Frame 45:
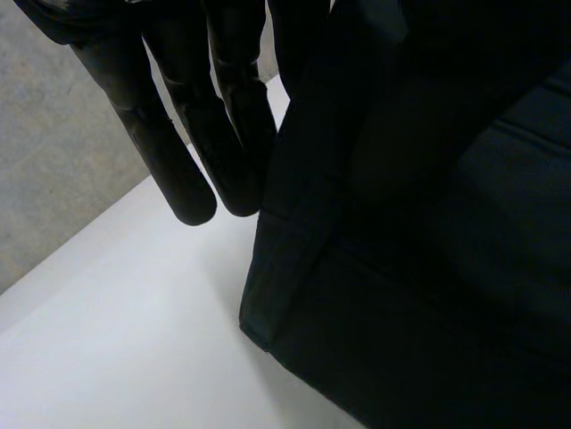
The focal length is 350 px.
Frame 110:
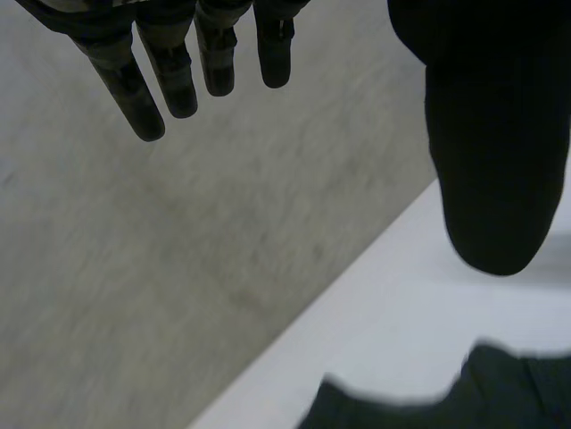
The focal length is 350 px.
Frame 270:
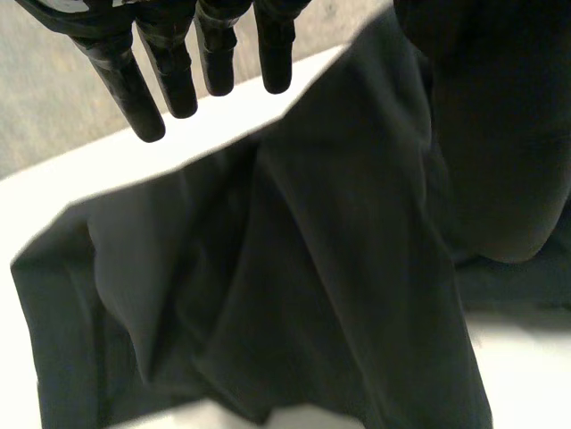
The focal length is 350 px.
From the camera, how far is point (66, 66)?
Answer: 627 mm
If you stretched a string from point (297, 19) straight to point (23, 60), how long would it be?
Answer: 508 mm
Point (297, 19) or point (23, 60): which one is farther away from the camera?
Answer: point (297, 19)
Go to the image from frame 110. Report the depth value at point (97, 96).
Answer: 582 mm
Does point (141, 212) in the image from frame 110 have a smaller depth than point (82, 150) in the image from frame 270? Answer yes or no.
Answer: yes
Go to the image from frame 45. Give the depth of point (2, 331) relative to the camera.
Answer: 413 mm
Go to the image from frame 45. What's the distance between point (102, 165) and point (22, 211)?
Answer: 124 mm
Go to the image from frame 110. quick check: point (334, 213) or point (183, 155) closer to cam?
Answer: point (183, 155)
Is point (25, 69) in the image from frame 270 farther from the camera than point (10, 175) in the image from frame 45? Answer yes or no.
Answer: yes
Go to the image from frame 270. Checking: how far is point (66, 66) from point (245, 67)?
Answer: 331 mm
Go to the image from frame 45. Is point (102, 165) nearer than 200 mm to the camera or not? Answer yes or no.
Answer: no
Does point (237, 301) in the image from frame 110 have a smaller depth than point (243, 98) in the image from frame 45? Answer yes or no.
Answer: no
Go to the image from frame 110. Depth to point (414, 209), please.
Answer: 797 mm
